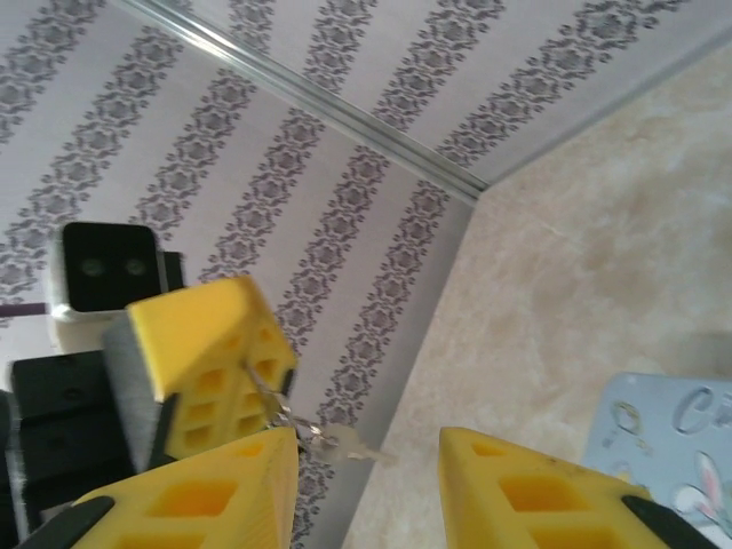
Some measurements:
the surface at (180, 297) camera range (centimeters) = 14.2
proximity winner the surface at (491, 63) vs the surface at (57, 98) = surface at (491, 63)
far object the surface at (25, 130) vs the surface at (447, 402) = surface at (25, 130)
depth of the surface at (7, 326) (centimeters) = 64.1
